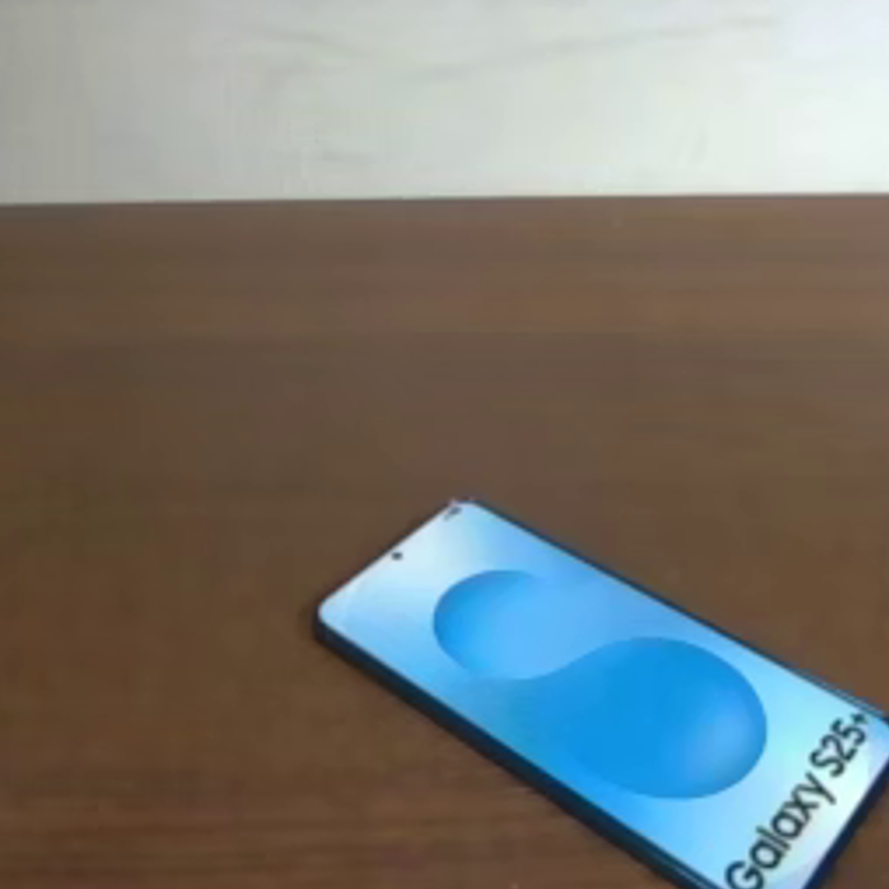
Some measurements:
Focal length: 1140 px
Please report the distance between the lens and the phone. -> ~29.7 centimetres
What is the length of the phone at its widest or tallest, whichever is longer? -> ~15.6 centimetres
